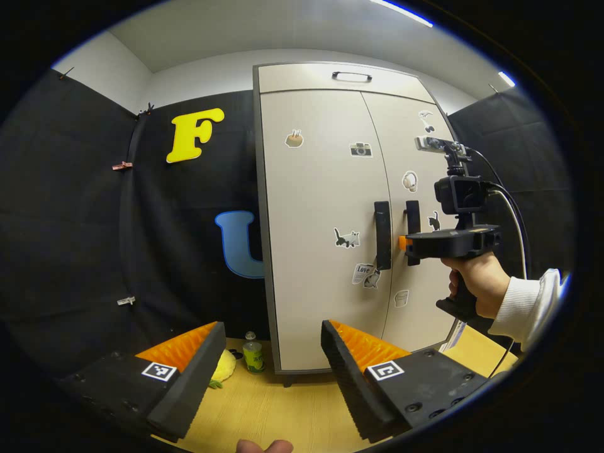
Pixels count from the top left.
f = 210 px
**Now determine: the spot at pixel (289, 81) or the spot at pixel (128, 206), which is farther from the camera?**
The spot at pixel (128, 206).

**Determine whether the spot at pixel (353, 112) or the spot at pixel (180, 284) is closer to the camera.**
The spot at pixel (353, 112).

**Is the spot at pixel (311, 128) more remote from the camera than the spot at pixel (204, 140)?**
No.

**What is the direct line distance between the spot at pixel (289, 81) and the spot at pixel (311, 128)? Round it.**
19cm.

